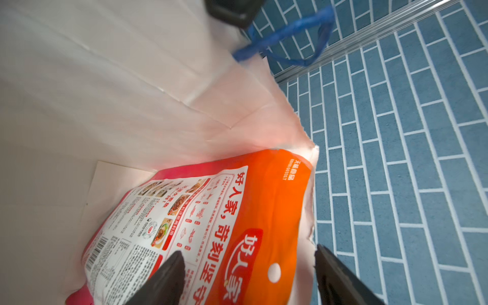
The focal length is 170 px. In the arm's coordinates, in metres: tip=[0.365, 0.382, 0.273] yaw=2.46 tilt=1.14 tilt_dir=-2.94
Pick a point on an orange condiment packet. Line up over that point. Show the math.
Orange condiment packet: at (237, 211)
Where the gripper would land: (247, 255)
Gap right in the image: about 0.004 m
Gap up in the image: about 0.022 m
Image right, in the arm's axes = (cos(yaw), sin(yaw)) = (cos(2.46), sin(2.46)) = (-0.777, 0.630)
Image up, in the arm's axes = (-sin(yaw), cos(yaw)) = (-0.630, -0.777)
Move = gap right * image right + gap up * image up = 0.004 * (-0.777, 0.630) + 0.022 * (-0.630, -0.777) = (-0.017, -0.015) m
New position = tip + move = (0.365, 0.382) + (-0.017, -0.015) = (0.348, 0.367) m
Length of the move = sqrt((-0.017)^2 + (-0.015)^2) = 0.023 m
Lined up to begin with (within 0.02 m)? 0.023 >= 0.02, so no
